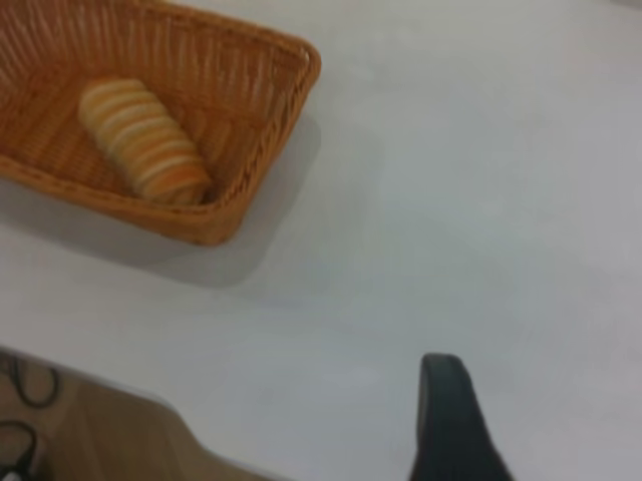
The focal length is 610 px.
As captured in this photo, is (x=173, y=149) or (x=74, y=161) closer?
(x=173, y=149)

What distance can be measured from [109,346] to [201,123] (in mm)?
217

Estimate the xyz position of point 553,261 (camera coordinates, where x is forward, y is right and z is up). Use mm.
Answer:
(506, 196, -13)

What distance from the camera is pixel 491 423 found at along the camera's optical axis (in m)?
0.43

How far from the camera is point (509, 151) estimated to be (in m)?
0.57

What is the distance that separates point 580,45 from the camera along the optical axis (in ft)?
2.12

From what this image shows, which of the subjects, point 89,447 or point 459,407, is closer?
point 459,407

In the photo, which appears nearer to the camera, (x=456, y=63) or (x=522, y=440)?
(x=522, y=440)

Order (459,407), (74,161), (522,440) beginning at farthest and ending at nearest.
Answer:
(74,161)
(522,440)
(459,407)

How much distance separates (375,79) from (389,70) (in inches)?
0.79

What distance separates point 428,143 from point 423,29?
159mm

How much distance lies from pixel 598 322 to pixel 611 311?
0.053 ft

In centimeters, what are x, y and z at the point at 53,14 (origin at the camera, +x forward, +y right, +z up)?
(54.9, -23.4, 20.6)

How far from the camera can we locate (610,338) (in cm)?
47.2

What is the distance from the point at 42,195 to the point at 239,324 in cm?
20.7

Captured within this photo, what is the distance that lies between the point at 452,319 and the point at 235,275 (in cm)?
17.4

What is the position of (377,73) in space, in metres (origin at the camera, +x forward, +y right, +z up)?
(0.614, 0.062, 0.172)

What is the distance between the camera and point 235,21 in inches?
20.18

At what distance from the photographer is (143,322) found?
0.46 meters

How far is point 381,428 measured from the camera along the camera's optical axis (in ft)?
1.40

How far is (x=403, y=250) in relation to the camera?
505mm

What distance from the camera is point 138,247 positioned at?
1.627 ft

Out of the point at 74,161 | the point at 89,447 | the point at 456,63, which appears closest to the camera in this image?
the point at 74,161
